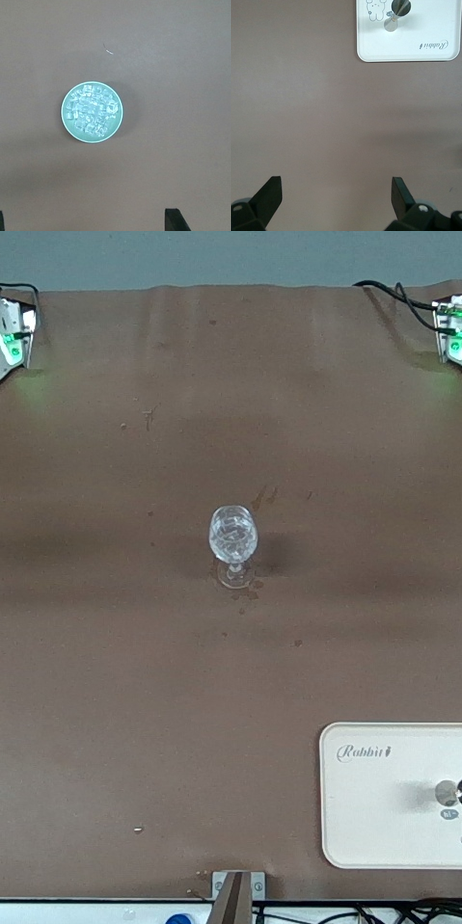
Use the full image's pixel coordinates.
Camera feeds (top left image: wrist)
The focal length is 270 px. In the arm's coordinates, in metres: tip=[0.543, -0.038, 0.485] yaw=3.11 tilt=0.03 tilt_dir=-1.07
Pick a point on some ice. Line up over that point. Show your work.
Ice: pixel (91, 109)
Going straight down, the gripper lands at: (99, 123)
Gap right in the picture ≈ -0.016 m
Gap up in the picture ≈ 0.033 m
Picture right, in the arm's axes = (cos(yaw), sin(yaw)) = (cos(3.11), sin(3.11)) = (-1.000, 0.032)
Picture up, in the arm's axes = (-sin(yaw), cos(yaw)) = (-0.032, -1.000)
Move = gap right × picture right + gap up × picture up = -0.016 × (-1.000, 0.032) + 0.033 × (-0.032, -1.000) = (0.015, -0.034) m
Goal = tip + move = (0.543, -0.038) + (0.015, -0.034) = (0.558, -0.072) m
Length of the move = √(0.015² + (-0.034)²) = 0.037 m
Lined up already (within 0.02 m)? 0.037 ≥ 0.02, so no
